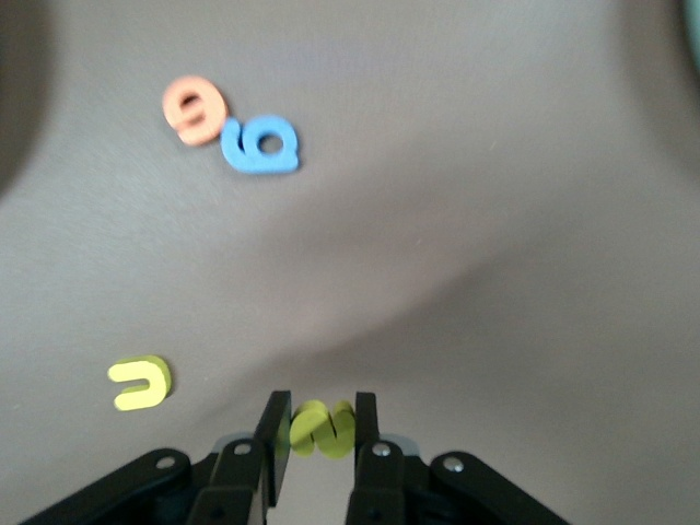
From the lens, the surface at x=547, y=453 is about 23.5 cm away.
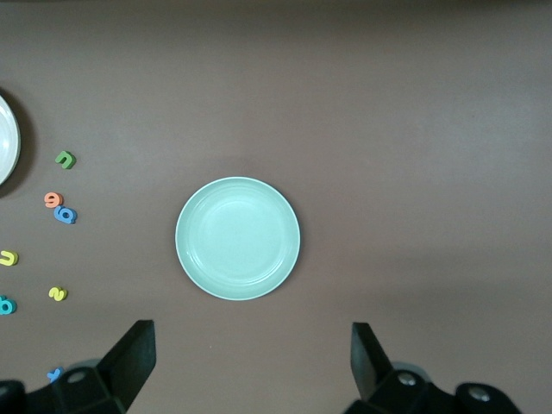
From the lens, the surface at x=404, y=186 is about 55.0 cm away.
